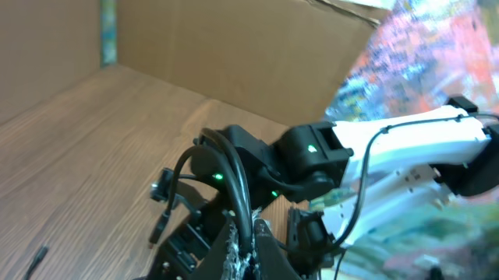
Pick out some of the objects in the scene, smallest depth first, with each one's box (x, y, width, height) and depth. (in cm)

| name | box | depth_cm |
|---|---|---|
| brown cardboard box | [0, 0, 100, 124] | 66.3 |
| colorful patterned cloth | [310, 0, 189, 280] | 77.5 |
| brown cardboard box | [118, 0, 256, 125] | 85.7 |
| colorful patterned cloth | [101, 0, 16, 67] | 88.0 |

